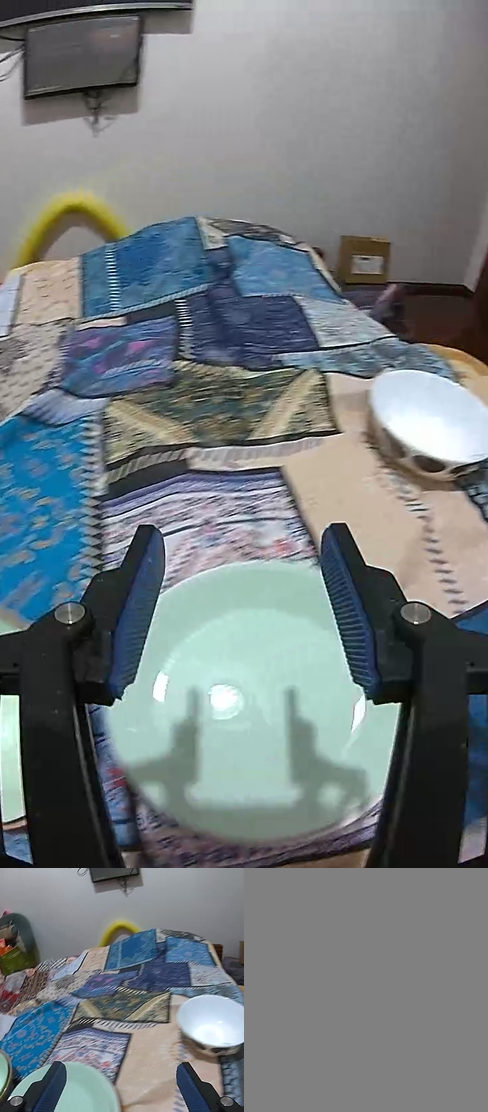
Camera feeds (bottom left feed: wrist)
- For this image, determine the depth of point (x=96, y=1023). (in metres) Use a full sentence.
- The camera depth at point (x=96, y=1023) is 0.39 m.
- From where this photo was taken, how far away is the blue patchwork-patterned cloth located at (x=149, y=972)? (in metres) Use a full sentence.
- The camera depth at the blue patchwork-patterned cloth located at (x=149, y=972) is 0.60 m.
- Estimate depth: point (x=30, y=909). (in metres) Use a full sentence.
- Seen from the camera, point (x=30, y=909) lies at a depth of 1.56 m.
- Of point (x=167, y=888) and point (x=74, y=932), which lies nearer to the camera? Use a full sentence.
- Between point (x=167, y=888) and point (x=74, y=932), the one that comes first in depth is point (x=167, y=888).
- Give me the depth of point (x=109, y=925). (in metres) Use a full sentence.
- The estimated depth of point (x=109, y=925) from the camera is 1.59 m.
